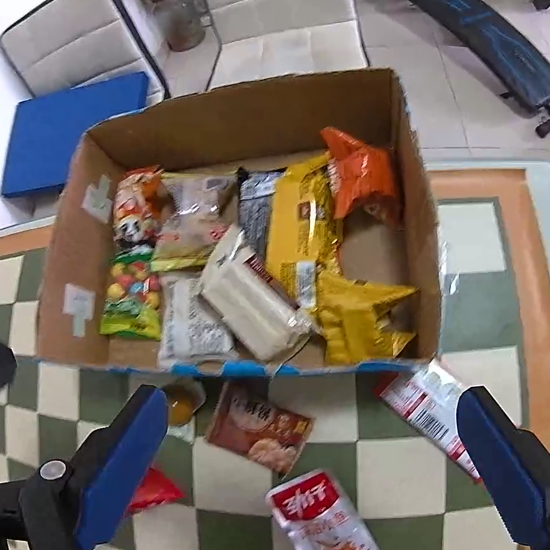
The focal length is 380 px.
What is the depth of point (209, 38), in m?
1.558
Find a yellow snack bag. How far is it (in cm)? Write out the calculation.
Pixel: (305, 233)
Edges: (268, 234), (340, 234)
Apparent size = 340 − 268 = 72 px
True size ≈ 6.2 cm
Depth = focal length × true size ÷ apparent size = 380 × 6.2 ÷ 72 = 32.7 cm
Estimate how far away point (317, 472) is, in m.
0.302
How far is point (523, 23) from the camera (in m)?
1.306
